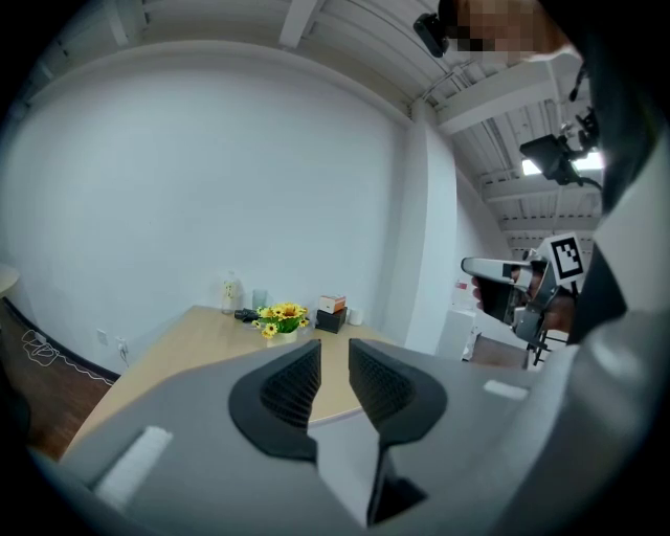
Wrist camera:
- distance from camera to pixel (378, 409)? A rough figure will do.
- 8 cm
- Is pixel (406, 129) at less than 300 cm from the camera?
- Yes
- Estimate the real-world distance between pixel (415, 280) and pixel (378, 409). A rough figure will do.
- 112 cm
